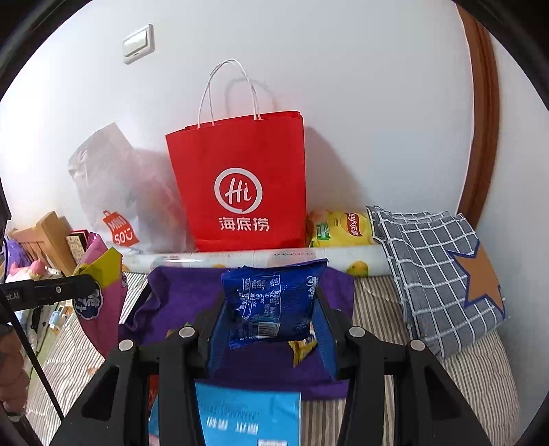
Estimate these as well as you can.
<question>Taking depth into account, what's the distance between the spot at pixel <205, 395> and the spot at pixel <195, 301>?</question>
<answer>Around 7.9 inches.</answer>
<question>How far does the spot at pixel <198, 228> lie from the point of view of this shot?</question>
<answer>Around 16.1 inches.</answer>
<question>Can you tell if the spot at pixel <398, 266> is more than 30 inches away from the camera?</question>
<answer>No.</answer>
